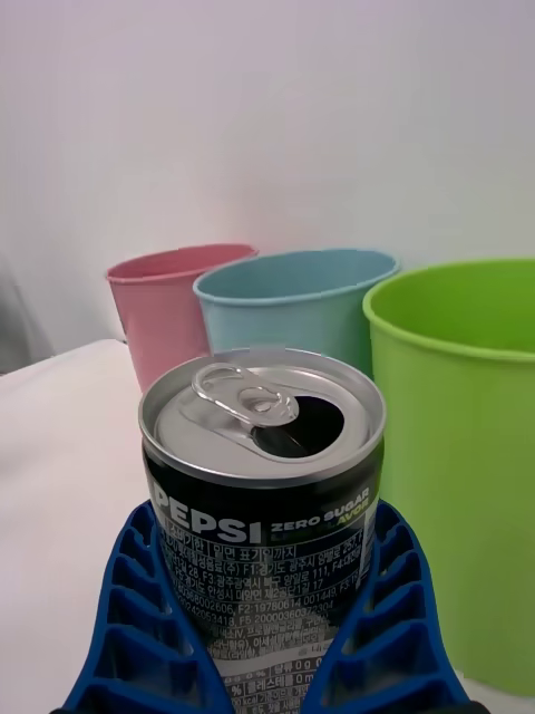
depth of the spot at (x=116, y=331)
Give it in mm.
938 mm
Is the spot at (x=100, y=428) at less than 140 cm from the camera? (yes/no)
yes
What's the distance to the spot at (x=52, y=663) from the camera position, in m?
0.310 m
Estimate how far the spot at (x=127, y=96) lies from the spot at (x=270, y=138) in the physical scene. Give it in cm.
27.3 cm
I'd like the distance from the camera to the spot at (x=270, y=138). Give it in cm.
43.3 cm
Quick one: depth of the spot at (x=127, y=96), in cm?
58.0 cm
